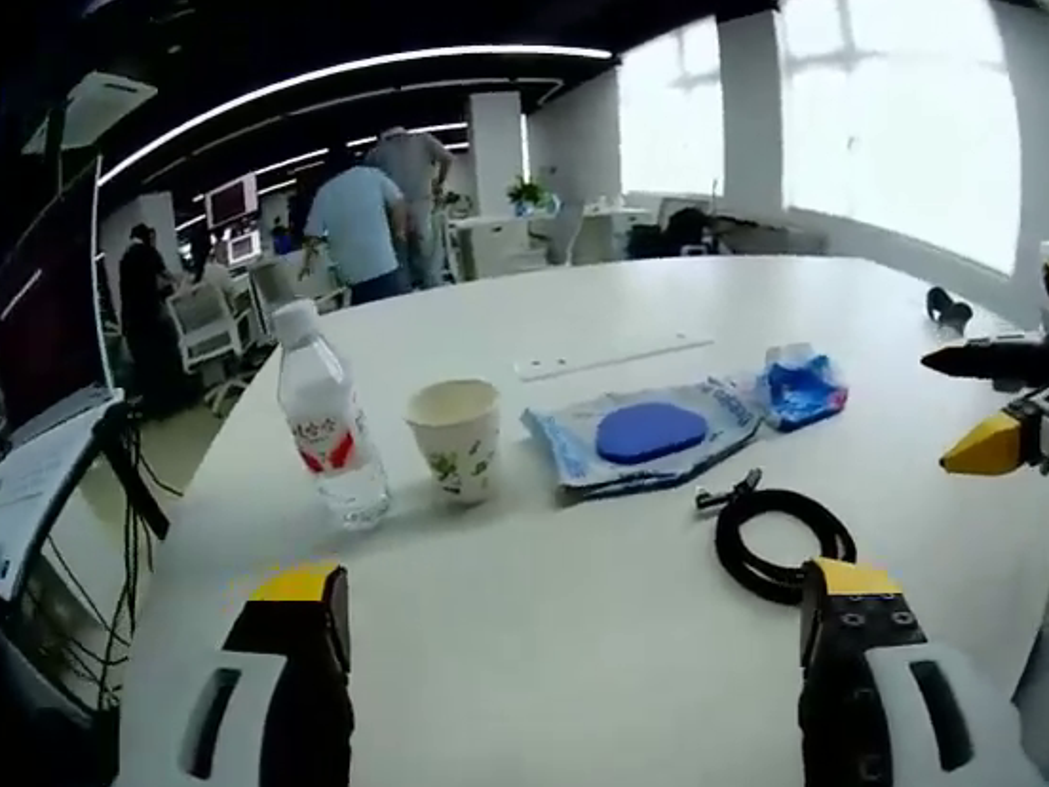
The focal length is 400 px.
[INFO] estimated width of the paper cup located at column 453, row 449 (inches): 2
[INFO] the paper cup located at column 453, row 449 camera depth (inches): 11
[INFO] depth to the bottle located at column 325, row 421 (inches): 9
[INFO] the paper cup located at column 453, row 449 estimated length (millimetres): 93
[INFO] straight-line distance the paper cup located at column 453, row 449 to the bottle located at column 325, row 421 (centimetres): 9
